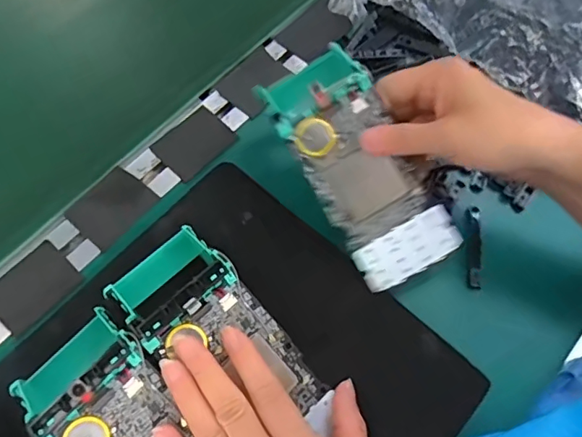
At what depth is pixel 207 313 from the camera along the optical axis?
1.010 ft

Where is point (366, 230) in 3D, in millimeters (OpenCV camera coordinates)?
(52, 8, 344)

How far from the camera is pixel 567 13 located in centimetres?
39.2

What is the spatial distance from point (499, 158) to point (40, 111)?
938mm

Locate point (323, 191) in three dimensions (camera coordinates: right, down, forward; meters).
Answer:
(0.022, -0.018, 0.339)

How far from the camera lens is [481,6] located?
0.409 m

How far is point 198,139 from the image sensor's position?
406mm

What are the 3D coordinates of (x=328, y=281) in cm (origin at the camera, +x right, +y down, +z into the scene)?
(2.7, 4.5, 36.2)

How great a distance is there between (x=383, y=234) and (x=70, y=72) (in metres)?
0.865

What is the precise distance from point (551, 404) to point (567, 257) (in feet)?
0.387

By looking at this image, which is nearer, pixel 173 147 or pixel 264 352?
pixel 264 352

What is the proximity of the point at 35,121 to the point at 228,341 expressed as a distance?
879 millimetres

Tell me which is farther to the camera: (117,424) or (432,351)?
(432,351)

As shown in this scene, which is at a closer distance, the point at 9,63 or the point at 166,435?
the point at 166,435

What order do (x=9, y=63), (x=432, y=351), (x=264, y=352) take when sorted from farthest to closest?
(x=9, y=63) > (x=432, y=351) > (x=264, y=352)

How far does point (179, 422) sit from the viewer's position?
286mm

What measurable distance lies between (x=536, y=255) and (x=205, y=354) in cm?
26.7

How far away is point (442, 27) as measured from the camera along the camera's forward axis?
0.409 metres

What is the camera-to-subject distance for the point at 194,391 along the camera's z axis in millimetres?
283

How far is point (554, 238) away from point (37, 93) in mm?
943

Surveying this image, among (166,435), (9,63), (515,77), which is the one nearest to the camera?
(166,435)

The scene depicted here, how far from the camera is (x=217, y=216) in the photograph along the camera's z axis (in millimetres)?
371

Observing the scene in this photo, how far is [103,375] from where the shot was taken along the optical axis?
278 millimetres
